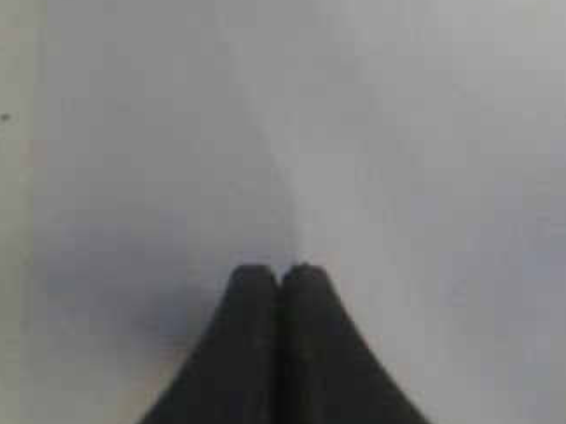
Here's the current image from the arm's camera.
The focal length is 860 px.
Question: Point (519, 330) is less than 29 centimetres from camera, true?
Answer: yes

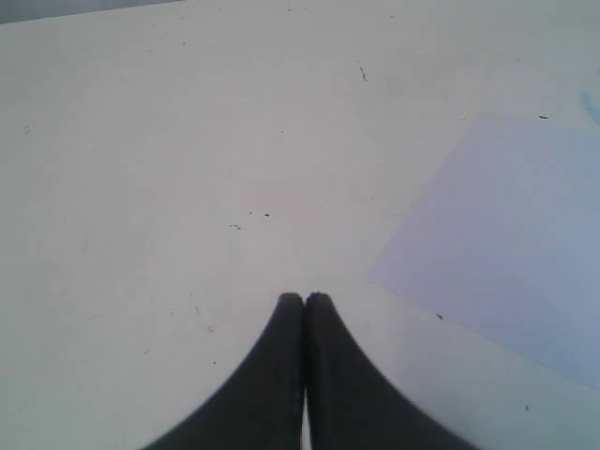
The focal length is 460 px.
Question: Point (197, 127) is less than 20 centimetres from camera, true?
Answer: no

